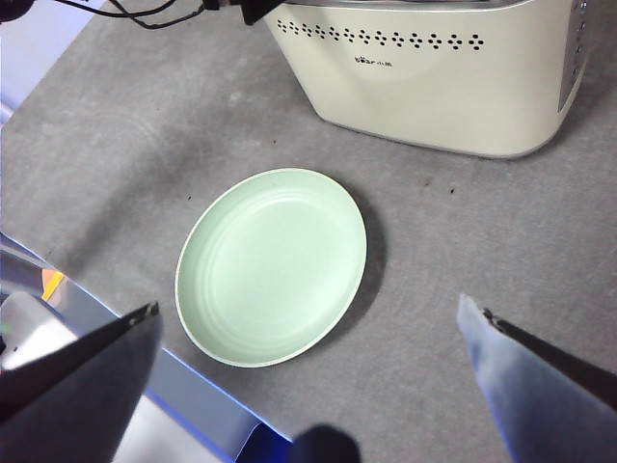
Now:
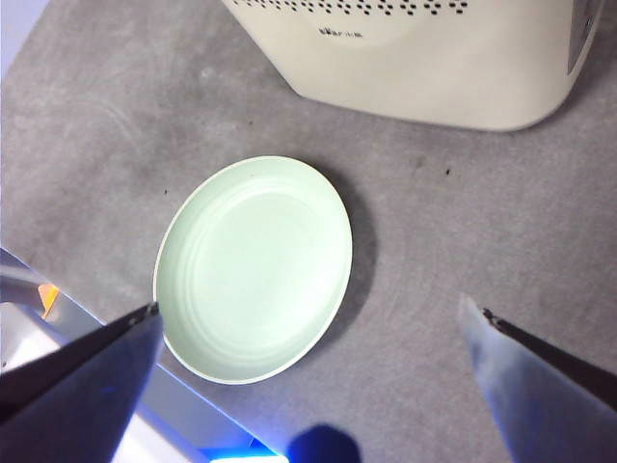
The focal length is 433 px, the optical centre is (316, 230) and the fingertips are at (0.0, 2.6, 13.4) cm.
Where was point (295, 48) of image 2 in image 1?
[329, 74]
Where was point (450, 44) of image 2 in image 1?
[465, 76]
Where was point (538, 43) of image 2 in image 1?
[537, 82]
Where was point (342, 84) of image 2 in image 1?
[364, 109]
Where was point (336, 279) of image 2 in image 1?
[349, 279]
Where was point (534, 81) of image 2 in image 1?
[531, 114]
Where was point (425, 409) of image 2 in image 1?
[426, 395]
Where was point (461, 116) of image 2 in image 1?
[467, 141]
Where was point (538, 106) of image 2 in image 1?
[532, 138]
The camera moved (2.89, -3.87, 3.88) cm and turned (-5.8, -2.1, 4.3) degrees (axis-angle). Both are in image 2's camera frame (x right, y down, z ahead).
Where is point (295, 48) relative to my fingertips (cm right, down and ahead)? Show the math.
Same point in image 1: (329, 74)
Lens distortion: small
Without the rotation = (329, 74) rotated by (5.8, 2.1, -4.3) degrees = (332, 21)
Parallax in x = 332 − 295 = 37 px
Pixels from centre = 332 − 316 = 16 px
Depth = (focal length × move right − pixels from centre × move ahead) ÷ parallax = (433 × 2.89 − 16 × 3.88) ÷ 37 = (1251.37 − 62.08) ÷ 37 = 1189.29 ÷ 37 = 32.1 cm
Right of the camera = (x − centre x) × depth ÷ focal length = (295 − 316) × 32.1 ÷ 433 = -1.6 cm
Down from the camera = (y − centre y) × depth ÷ focal length = (48 − 230) × 32.1 ÷ 433 = -13.5 cm
From the fingertips = (right, down, depth) − fingertips = (-1.6, -13.5, 32.1) − (0.0, 2.6, 13.4) = (-1.6, -16.1, 18.7) cm
Between the fingers? no
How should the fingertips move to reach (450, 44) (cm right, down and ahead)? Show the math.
Same point in image 1: (465, 76)
Lens distortion: small
Without the rotation = (465, 76) rotated by (5.8, 2.1, -4.3) degrees = (476, 10)
Parallax in y = 10 − 44 = -34 px
Pixels from centre = 10 − 230 = -220 px
Depth = (focal length × move down − pixels from centre × move ahead) ÷ parallax = (433 × (-3.87) − (-220) × 3.88) ÷ (-34) = (-1675.71 − (-853.6)) ÷ (-34) = -822.11 ÷ (-34) = 24.2 cm
Right of the camera = (x − centre x) × depth ÷ focal length = (450 − 316) × 24.2 ÷ 433 = 7.5 cm
Down from the camera = (y − centre y) × depth ÷ focal length = (44 − 230) × 24.2 ÷ 433 = -10.4 cm
From the fingertips = (right, down, depth) − fingertips = (7.5, -10.4, 24.2) − (0.0, 2.6, 13.4) = (7.5, -13.0, 10.8) cm
Between the fingers? no
